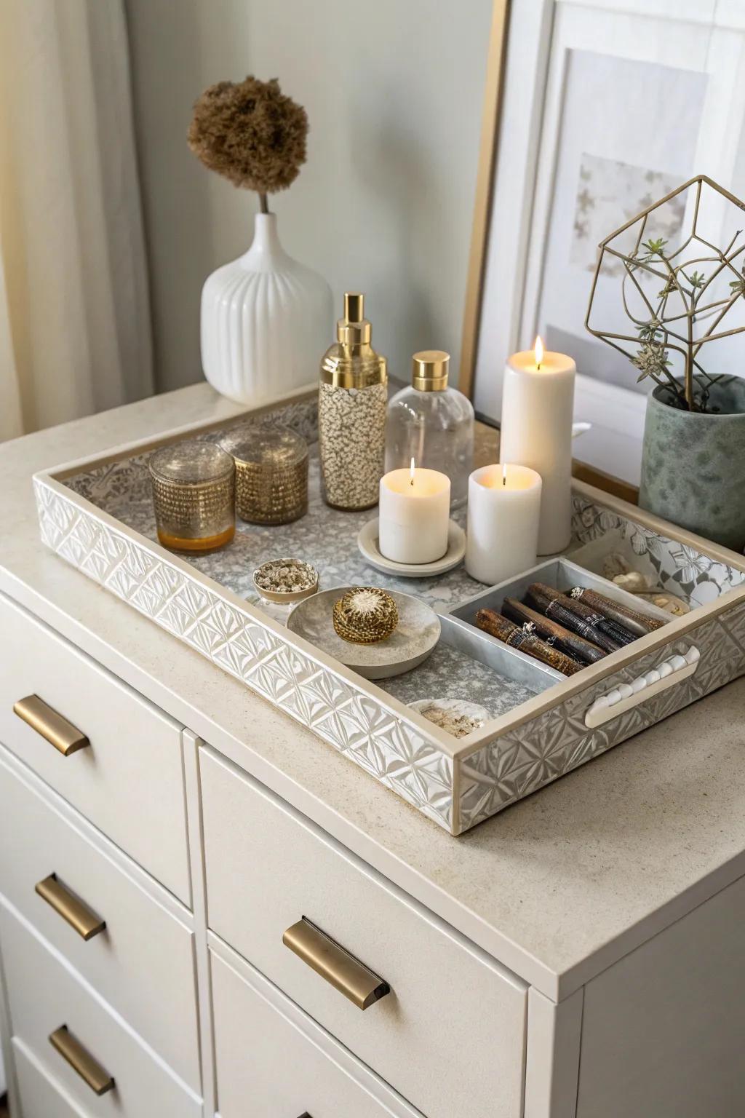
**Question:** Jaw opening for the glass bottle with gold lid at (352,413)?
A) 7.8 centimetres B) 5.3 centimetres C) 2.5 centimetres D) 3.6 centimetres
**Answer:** B

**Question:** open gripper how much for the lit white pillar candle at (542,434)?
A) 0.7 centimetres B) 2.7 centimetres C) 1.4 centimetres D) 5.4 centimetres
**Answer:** D

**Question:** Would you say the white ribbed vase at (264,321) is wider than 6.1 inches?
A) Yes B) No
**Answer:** B

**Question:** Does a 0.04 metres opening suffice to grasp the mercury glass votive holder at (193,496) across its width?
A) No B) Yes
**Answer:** A

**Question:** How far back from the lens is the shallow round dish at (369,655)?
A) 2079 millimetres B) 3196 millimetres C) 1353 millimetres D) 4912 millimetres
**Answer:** C

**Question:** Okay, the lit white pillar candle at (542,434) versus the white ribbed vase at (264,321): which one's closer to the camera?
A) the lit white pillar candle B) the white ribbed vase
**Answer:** A

